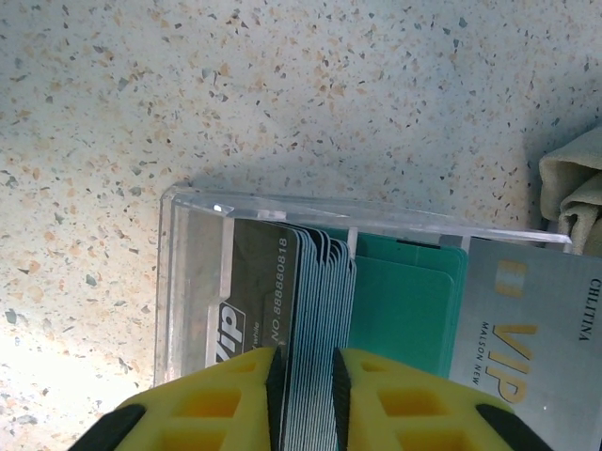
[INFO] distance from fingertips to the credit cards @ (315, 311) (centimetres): 1.8
